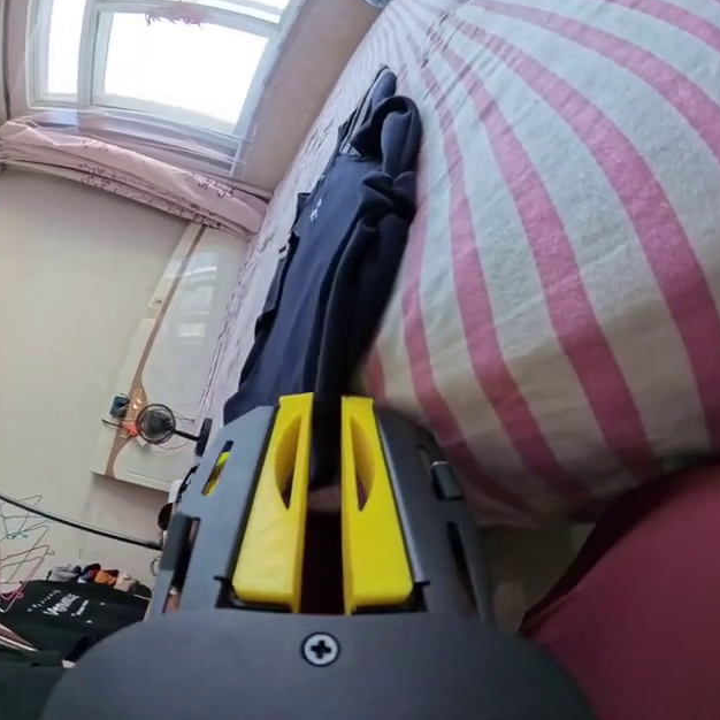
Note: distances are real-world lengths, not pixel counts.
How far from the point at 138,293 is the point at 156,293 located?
17.7cm

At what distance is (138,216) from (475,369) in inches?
139.92

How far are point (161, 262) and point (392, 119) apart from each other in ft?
9.573

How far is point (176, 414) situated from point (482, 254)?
2417mm

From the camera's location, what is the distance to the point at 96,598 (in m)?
0.894

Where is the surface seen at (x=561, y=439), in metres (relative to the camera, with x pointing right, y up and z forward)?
(0.094, -0.034, 0.131)

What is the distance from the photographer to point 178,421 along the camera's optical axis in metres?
2.034

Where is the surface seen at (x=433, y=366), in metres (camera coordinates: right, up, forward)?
(0.041, -0.003, 0.177)

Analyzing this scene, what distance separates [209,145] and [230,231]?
0.868 m

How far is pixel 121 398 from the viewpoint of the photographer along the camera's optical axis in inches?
74.79

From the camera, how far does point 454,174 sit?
0.212m

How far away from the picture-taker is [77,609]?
736 millimetres

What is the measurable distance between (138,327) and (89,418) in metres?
0.822

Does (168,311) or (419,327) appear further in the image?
(168,311)

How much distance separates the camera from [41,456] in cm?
150.7

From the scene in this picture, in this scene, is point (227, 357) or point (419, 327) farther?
point (227, 357)

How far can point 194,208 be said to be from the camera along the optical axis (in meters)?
2.635

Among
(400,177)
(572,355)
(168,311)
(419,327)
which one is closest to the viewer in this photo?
(572,355)

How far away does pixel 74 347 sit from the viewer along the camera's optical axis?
6.219 feet

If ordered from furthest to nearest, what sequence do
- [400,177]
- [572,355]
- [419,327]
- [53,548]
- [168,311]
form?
1. [168,311]
2. [53,548]
3. [400,177]
4. [419,327]
5. [572,355]

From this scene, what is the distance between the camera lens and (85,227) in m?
2.221

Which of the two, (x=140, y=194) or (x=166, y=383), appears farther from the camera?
(x=140, y=194)

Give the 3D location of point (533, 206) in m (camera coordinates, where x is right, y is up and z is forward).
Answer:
(0.082, 0.073, 0.133)
